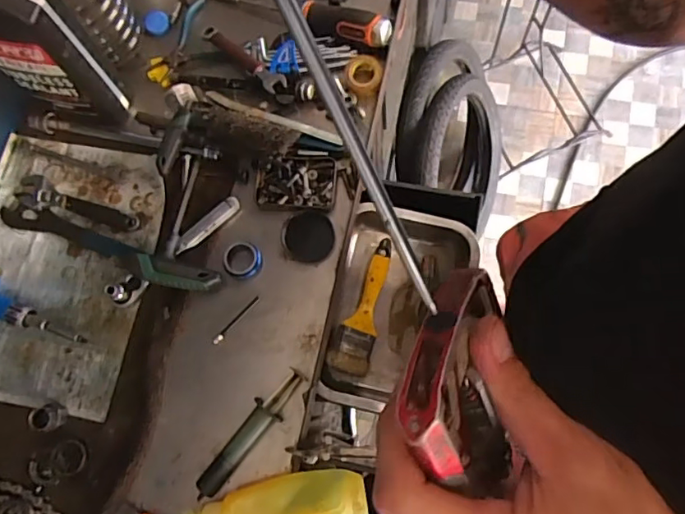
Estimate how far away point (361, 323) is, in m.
0.702
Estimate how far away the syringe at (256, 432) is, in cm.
52.9
